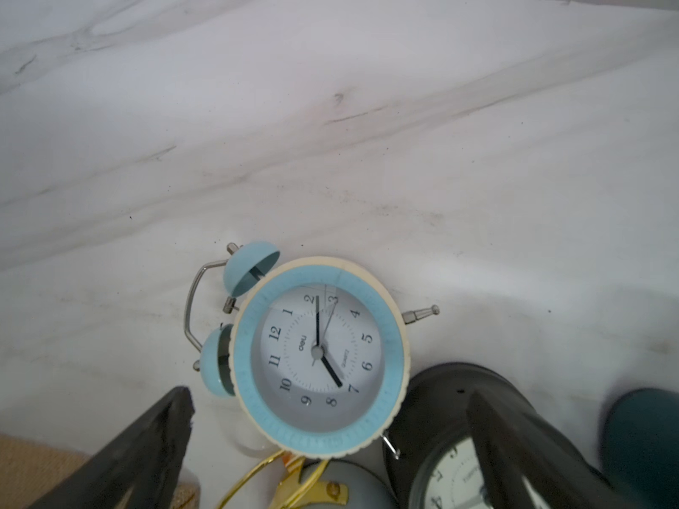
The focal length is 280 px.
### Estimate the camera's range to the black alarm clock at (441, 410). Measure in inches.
5.2 inches

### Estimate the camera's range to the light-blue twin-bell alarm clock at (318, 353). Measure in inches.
4.9 inches

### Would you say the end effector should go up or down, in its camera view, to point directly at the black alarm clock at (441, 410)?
down

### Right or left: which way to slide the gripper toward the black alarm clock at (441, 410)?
right

